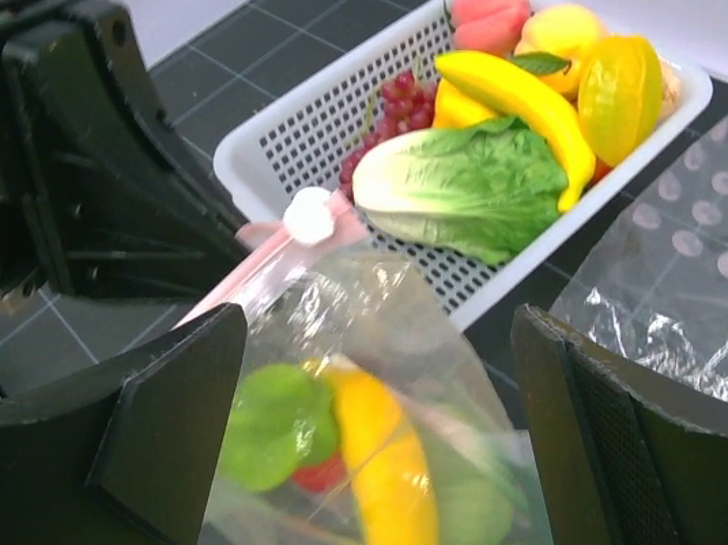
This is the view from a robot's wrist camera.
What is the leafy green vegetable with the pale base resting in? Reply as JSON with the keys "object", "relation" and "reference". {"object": "leafy green vegetable", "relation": "in", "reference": "white basket"}
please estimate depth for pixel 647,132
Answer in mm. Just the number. 390
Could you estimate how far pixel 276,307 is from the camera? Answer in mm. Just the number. 182
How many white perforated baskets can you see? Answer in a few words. One basket.
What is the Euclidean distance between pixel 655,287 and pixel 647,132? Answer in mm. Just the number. 126
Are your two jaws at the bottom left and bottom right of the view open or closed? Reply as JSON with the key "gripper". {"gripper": "open"}
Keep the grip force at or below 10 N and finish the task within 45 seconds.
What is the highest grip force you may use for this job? The highest grip force allowed is 10 N.
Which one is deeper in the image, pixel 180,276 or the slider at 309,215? pixel 180,276
